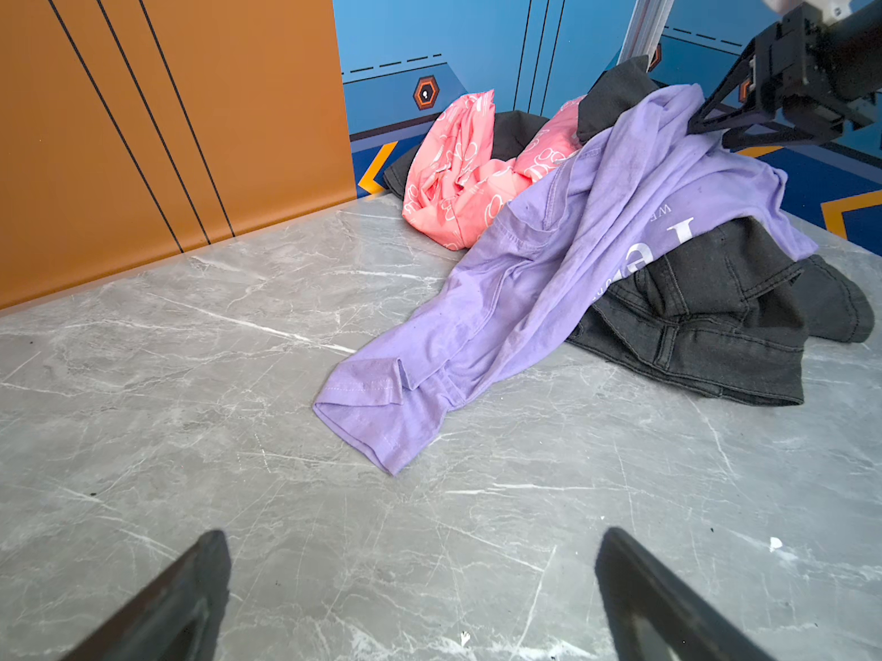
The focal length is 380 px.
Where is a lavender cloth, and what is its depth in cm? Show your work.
Location: (650, 185)
Edges: (322, 389), (757, 160)
Apparent span = sqrt((757 - 322)**2 + (389 - 160)**2) = 492 px
Physical span ~ 47.9 cm
Depth = focal length * physical span / apparent span = 380 * 47.9 / 492 = 37.0 cm
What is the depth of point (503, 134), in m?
0.655
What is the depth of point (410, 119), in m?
0.607
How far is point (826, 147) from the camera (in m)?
0.574
